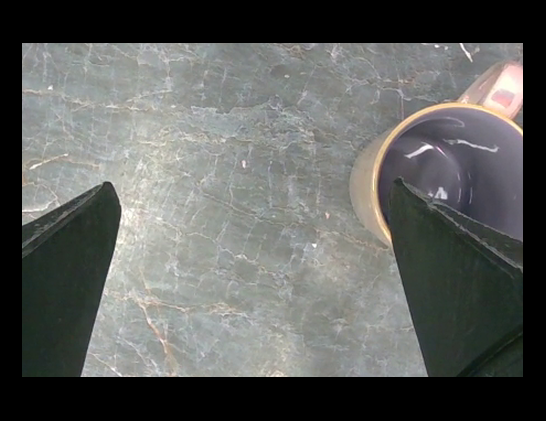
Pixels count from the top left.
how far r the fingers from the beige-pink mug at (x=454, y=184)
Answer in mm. 244 mm
